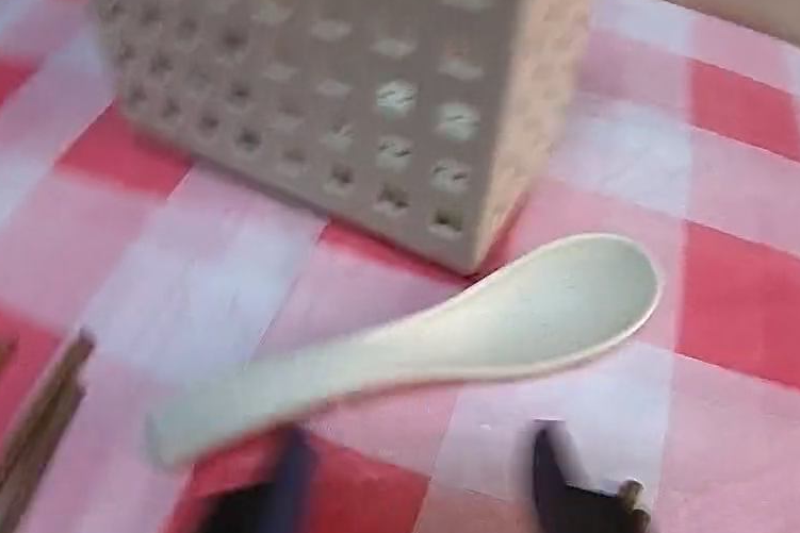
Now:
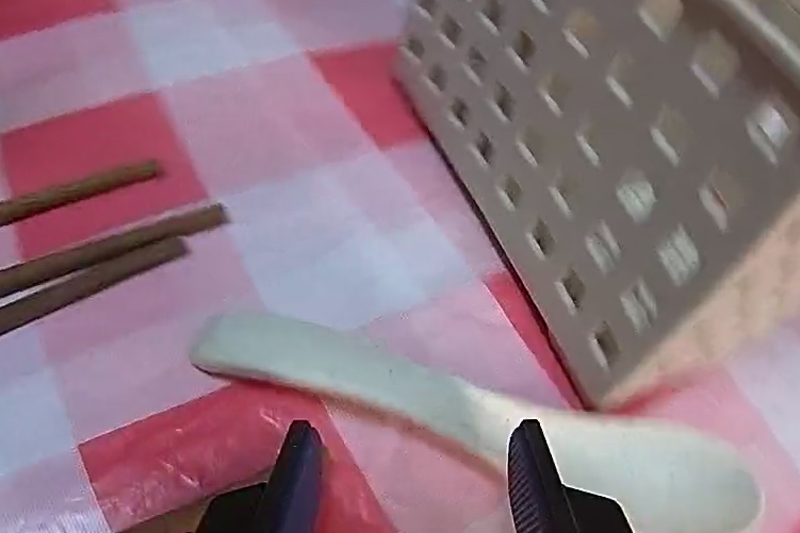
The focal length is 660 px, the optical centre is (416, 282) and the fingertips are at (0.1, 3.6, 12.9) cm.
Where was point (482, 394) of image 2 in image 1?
[386, 330]
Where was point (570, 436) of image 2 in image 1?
[475, 311]
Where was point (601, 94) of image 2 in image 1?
[313, 42]
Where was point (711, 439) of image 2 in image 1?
[575, 238]
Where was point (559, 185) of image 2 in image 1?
[331, 127]
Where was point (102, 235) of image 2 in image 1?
[10, 427]
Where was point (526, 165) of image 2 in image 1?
[291, 131]
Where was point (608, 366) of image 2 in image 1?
[460, 235]
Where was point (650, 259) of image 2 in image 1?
[436, 137]
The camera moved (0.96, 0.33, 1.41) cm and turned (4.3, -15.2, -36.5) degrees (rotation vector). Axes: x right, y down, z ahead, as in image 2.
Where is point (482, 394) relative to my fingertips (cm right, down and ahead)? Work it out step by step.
Match in image 1: (386, 330)
Lens distortion: small
With the camera's turn undone = (386, 330) rotated by (-4.3, 15.2, 36.5) degrees = (513, 405)
Shift in x = 513 - 482 = 31 px
Pixels from centre = 513 - 416 = 97 px
Depth = (focal length × move right - pixels from centre × move ahead) / shift = (660 × 0.96 - 97 × 1.41) / 31 = (633.6 - 136.77) / 31 = 496.83 / 31 = 16.0 cm
Right of the camera = (x - centre x) × depth / focal length = (482 - 416) × 16.0 / 660 = 1.6 cm
Down from the camera = (y - centre y) × depth / focal length = (394 - 282) × 16.0 / 660 = 2.7 cm
From the fingertips = (right, down, depth) - fingertips = (1.6, 2.7, 16.0) - (0.1, 3.6, 12.9) = (1.5, -0.9, 3.1) cm
Between the fingers? no
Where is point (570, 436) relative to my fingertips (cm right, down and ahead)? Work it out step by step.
Match in image 1: (475, 311)
Lens distortion: too large to triangulate
Depth by eye ≈ 15.6 cm
Right of the camera ≈ 3.8 cm
Down from the camera ≈ 3.8 cm
From the fingertips = (right, down, depth) - fingertips = (3.8, 3.8, 15.6) - (0.1, 3.6, 12.9) = (3.7, 0.2, 2.7) cm
Between the fingers? no
